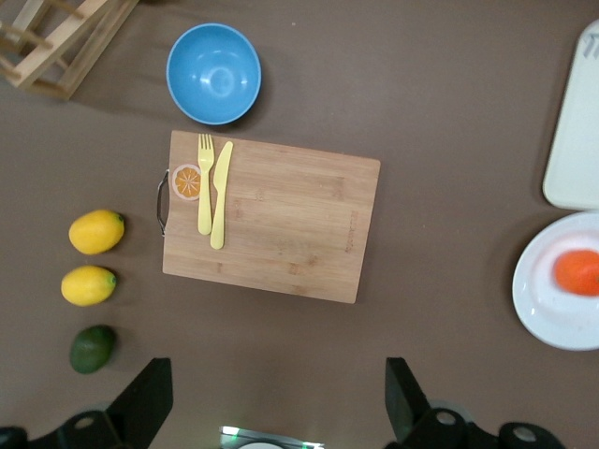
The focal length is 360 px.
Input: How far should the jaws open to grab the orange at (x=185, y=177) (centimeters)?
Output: 4.5
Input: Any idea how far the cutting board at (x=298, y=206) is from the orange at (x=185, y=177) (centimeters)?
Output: 18.4
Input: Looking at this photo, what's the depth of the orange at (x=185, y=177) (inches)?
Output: 22.6
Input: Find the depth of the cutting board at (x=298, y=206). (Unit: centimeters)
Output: 57.5
